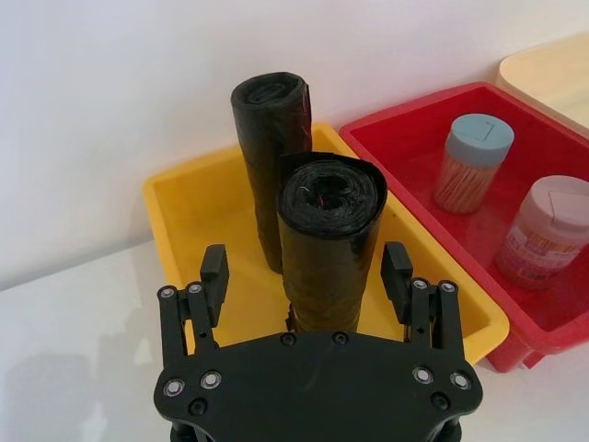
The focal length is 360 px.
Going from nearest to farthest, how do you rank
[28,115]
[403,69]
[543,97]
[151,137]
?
[28,115], [151,137], [403,69], [543,97]

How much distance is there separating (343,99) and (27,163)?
27.1cm

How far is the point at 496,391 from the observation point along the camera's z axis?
25.2 cm

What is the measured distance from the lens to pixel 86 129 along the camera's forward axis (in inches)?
10.81

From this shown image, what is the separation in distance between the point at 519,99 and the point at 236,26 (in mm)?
289

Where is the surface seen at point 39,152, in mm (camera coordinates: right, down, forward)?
(-193, -53, 272)

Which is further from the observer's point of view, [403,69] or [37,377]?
[403,69]

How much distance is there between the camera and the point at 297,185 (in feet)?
0.522

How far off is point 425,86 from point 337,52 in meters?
0.126

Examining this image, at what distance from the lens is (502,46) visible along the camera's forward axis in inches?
15.59

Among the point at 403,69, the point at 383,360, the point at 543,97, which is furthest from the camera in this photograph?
the point at 543,97

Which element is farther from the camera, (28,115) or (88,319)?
(88,319)

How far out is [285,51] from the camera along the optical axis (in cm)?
29.0

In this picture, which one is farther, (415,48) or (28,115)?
(415,48)

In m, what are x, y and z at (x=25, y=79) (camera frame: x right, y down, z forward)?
(-0.178, -0.094, 0.237)

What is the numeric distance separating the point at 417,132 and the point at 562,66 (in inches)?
9.12

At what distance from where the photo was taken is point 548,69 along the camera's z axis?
43.8 cm

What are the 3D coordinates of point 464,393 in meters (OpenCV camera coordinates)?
(0.052, 0.052, 0.109)

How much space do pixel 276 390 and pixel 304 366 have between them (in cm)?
1.2

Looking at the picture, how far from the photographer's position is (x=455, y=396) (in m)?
0.108

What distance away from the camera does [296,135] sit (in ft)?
0.732

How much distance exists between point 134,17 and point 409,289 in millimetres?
239

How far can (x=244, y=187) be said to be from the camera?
1.181ft
